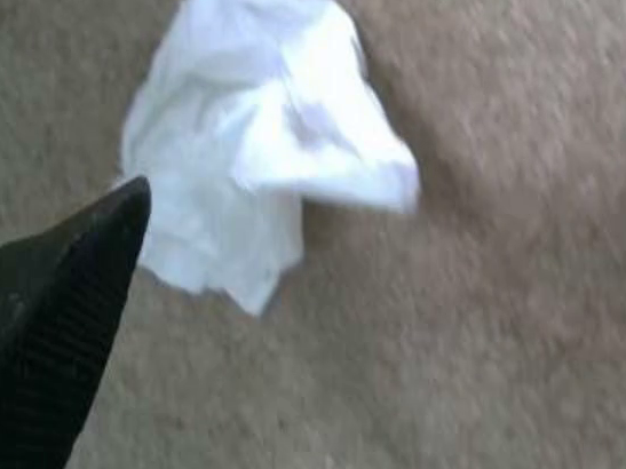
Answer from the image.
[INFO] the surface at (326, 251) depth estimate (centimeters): 17.6
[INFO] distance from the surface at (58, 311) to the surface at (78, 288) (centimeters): 0.6
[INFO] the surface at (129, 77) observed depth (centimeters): 19.4
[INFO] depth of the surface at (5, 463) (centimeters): 7.7
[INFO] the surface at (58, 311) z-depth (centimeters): 8.6
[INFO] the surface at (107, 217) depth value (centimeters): 10.2
